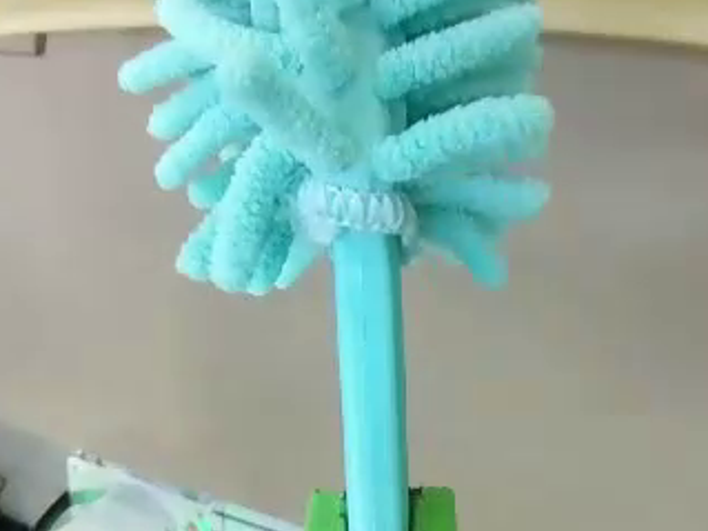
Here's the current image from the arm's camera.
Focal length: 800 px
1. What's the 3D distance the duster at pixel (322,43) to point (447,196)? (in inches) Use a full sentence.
distance from the duster at pixel (322,43) to point (447,196) is roughly 1.2 inches
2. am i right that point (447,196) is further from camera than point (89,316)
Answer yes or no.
No.
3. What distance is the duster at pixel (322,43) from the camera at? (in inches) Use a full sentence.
The duster at pixel (322,43) appears at a camera distance of 4.4 inches.
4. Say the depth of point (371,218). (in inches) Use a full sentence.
Point (371,218) is at a depth of 4.6 inches.
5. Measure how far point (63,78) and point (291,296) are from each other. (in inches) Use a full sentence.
The vector from point (63,78) to point (291,296) has a length of 12.8 inches.
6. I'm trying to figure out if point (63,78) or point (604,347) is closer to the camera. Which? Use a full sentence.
Comparing how far point (63,78) and point (604,347) are from the camera, the nearer is point (604,347).
